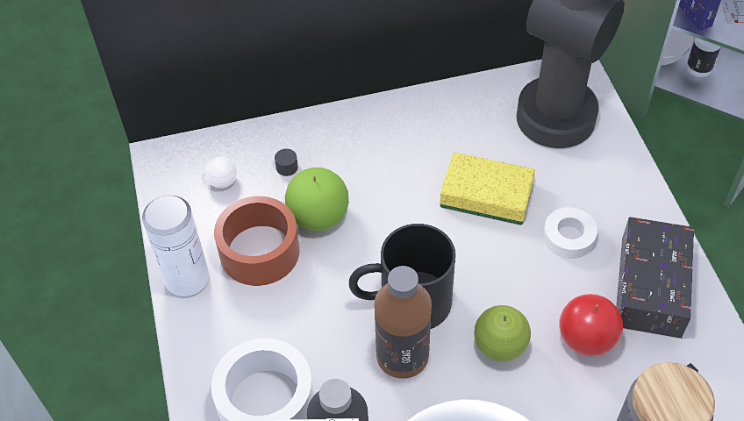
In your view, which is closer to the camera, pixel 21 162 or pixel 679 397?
pixel 679 397

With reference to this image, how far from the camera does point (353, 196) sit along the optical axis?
1248mm

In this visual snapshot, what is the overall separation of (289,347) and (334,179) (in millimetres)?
220

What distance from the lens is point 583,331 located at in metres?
1.067

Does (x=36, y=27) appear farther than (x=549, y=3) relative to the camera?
Yes

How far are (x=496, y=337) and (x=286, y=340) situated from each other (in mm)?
238

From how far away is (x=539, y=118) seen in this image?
4.168 feet

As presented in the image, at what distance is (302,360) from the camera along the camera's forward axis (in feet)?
3.479

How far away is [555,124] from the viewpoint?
49.76 inches

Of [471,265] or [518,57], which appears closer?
[471,265]

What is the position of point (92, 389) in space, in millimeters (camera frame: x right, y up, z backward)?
(-583, -375, -2088)

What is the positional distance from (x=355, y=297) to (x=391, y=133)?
0.831 ft

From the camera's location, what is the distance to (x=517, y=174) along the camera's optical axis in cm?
122.4

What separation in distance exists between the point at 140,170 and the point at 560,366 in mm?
578

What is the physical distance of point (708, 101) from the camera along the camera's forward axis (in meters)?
2.510

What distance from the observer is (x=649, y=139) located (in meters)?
2.455

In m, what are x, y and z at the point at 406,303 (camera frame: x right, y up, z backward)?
(0.035, -0.092, -0.996)

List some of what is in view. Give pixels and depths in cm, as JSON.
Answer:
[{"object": "cap", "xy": [286, 162], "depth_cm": 125.5}]
